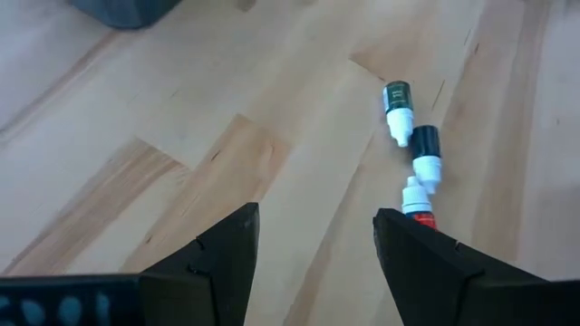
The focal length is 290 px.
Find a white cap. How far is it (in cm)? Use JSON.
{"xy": [400, 117], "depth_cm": 21.1}
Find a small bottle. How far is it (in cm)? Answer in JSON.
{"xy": [397, 100], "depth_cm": 21.6}
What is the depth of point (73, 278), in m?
0.035
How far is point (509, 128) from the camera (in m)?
0.259
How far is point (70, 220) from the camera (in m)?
0.160
